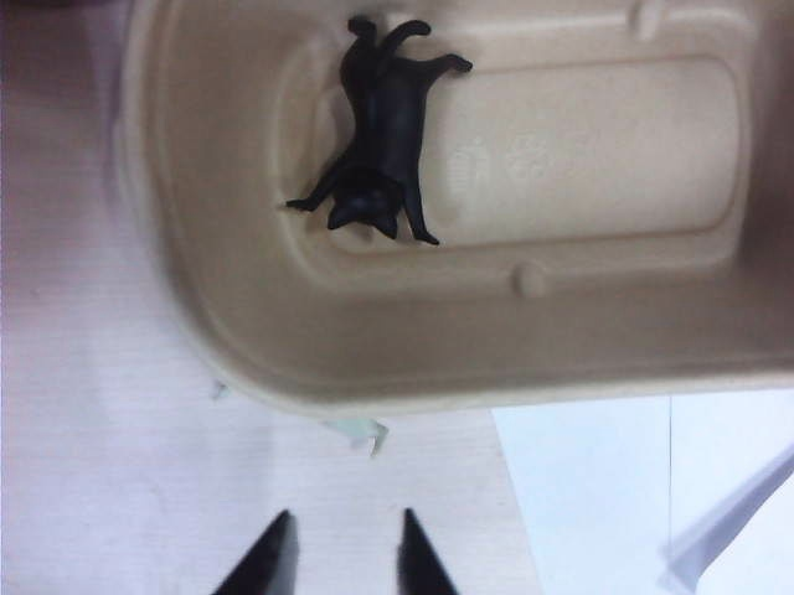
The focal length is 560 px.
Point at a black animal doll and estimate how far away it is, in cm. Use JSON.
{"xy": [374, 180], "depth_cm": 15.5}
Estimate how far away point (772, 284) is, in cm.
16.9
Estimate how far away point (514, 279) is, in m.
0.172
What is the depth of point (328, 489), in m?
0.188
